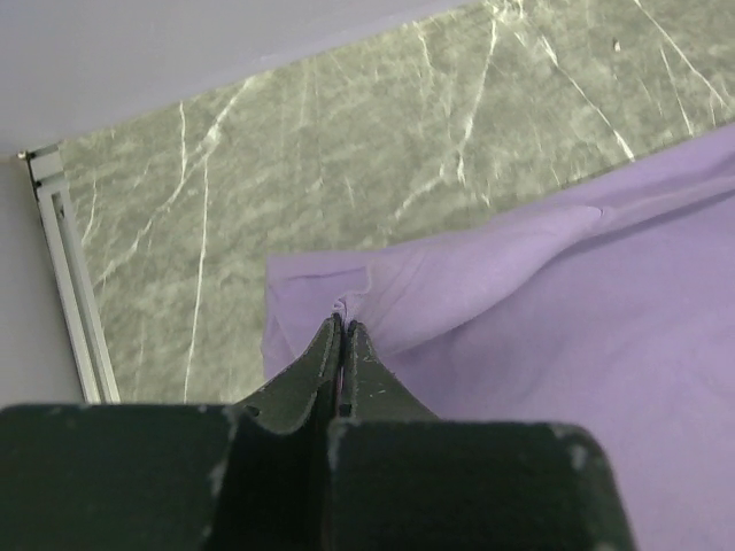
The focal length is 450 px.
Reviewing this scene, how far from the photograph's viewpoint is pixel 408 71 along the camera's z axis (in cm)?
40.1

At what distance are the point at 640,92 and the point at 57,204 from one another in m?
0.521

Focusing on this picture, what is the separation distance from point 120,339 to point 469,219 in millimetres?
298

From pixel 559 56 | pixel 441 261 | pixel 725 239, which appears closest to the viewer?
pixel 441 261

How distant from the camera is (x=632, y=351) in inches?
13.60

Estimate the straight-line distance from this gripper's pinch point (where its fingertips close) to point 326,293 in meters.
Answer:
0.208

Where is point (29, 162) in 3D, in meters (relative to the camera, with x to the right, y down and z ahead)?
(-0.304, -0.105, 0.402)

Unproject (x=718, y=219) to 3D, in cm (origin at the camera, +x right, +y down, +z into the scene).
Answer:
(29.0, -4.8, 36.5)

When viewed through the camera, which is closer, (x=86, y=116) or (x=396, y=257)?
(x=396, y=257)

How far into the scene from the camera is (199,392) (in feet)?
1.139

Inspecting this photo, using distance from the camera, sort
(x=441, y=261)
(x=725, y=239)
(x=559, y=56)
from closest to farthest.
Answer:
(x=441, y=261), (x=725, y=239), (x=559, y=56)

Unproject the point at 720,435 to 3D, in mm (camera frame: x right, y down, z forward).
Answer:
(265, 117, 332)

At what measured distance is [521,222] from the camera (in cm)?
35.0

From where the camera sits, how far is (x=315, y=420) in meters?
0.073

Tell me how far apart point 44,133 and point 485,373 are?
428 millimetres

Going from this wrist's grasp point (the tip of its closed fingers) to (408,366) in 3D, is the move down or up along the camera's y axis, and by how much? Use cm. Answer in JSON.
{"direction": "down", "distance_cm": 5.0}

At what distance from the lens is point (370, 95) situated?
0.397 meters

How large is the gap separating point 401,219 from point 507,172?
99 millimetres

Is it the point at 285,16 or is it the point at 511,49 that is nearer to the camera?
the point at 285,16

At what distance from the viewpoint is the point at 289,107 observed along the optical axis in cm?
39.6

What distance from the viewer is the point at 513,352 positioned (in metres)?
0.347

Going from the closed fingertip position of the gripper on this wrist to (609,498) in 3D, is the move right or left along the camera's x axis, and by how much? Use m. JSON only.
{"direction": "right", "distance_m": 0.023}

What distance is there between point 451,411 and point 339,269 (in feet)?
0.456

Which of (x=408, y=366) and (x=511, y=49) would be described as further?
(x=511, y=49)

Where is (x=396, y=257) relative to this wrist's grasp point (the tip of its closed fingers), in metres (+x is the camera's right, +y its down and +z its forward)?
(0.029, -0.033, 0.191)

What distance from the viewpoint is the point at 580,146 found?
38.2cm

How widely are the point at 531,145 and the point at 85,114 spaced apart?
387 mm
